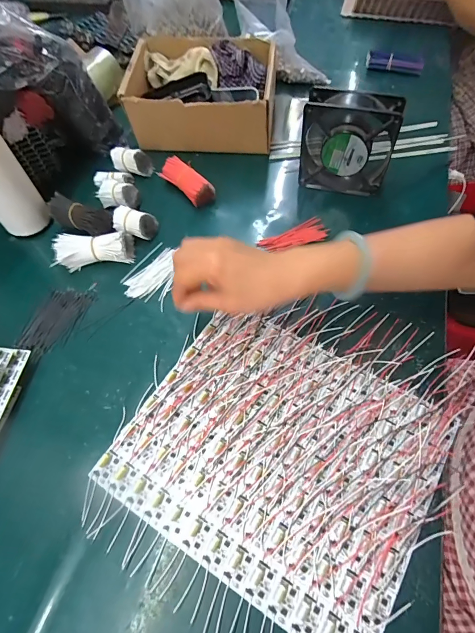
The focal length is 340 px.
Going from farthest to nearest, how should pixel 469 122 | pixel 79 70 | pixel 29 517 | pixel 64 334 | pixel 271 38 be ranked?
pixel 469 122 > pixel 271 38 > pixel 79 70 > pixel 64 334 > pixel 29 517

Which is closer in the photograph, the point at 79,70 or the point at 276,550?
the point at 276,550

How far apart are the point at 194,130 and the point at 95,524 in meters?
0.531

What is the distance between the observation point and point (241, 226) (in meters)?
0.502

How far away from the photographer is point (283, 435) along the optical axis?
338 mm

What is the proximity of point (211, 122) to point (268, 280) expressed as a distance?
33.5 centimetres

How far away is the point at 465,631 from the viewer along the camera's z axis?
0.953 feet

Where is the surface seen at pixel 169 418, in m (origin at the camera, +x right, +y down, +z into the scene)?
(-0.070, 0.109, 0.355)

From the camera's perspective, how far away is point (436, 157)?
549 mm

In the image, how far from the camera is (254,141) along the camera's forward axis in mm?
558

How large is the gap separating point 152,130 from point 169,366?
1.233 ft

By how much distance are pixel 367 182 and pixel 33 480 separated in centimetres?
54.5

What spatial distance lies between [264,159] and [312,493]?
1.631 ft

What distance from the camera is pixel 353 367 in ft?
1.222

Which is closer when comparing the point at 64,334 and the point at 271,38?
the point at 64,334

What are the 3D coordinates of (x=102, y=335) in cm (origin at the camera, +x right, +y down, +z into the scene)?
(-15.9, 2.6, 41.8)

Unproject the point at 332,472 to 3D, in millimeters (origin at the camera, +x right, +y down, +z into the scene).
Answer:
(93, 152, 316)

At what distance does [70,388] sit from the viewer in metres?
0.387

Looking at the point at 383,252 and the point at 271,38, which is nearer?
the point at 383,252

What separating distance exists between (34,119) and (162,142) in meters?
0.170

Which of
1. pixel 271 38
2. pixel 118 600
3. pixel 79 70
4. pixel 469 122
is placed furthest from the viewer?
pixel 469 122

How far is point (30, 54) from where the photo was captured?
465mm

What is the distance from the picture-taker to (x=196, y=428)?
1.146 feet
